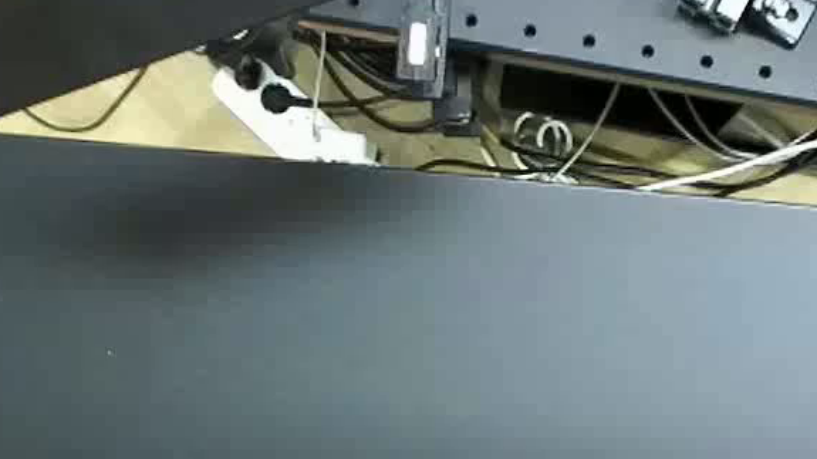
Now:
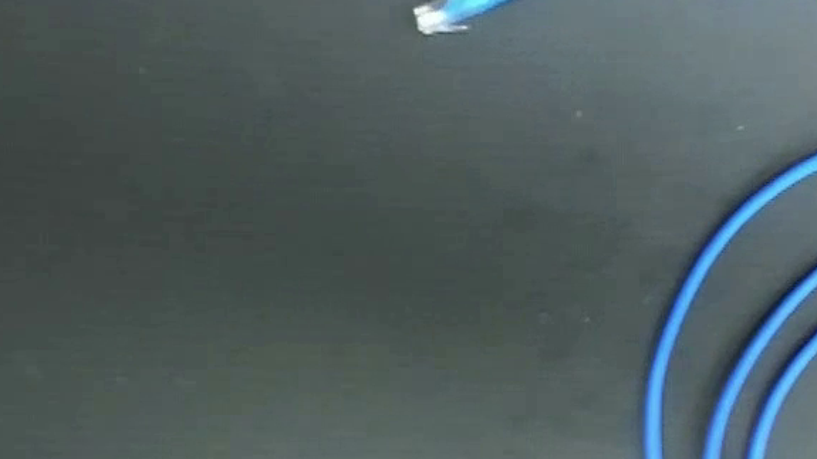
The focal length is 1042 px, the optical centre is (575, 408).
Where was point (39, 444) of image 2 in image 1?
out of view
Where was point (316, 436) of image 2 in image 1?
out of view
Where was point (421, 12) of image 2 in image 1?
out of view
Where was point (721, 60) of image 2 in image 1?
out of view
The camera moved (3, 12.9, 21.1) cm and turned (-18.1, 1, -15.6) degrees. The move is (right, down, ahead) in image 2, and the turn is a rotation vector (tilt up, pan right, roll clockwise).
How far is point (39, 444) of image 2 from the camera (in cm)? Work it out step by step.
Same point in image 1: out of view, so can't triangulate
Depth by eye ≈ 52.3 cm
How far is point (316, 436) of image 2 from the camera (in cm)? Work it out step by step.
Same point in image 1: out of view, so can't triangulate
Depth by eye ≈ 50.5 cm
